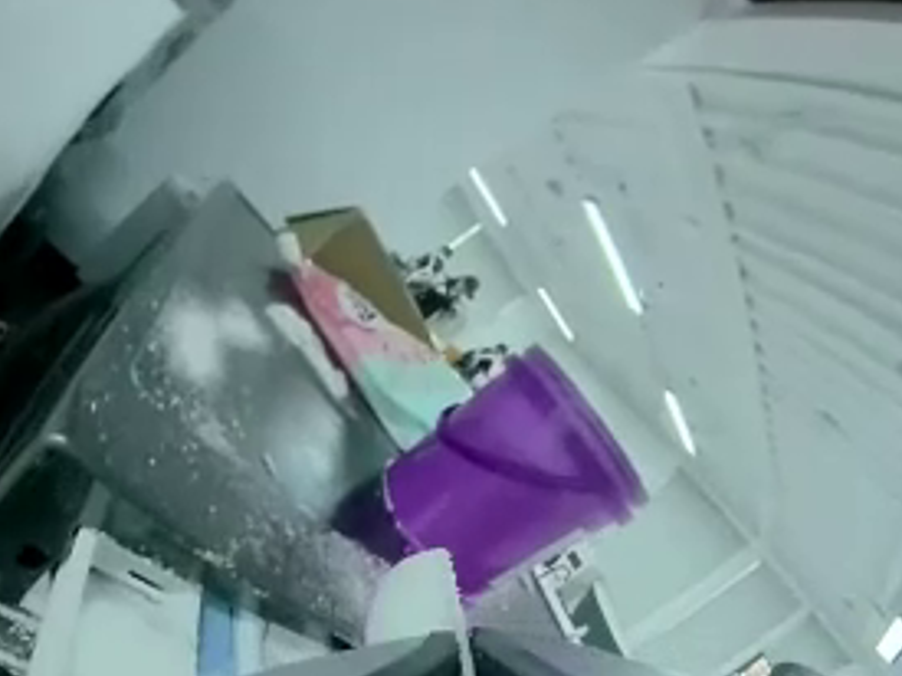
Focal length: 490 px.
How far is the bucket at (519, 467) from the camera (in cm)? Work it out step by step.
Real size ≈ 12.4 cm
Edge pixels: (450, 412), (549, 546)
Apparent size = √((549 − 450)² + (546 − 412)²) = 167 px
Distance = focal length × real size / apparent size = 490 × 12.4 / 167 = 36.4 cm
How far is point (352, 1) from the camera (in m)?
1.14
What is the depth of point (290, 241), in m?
0.51
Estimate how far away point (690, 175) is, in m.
2.65
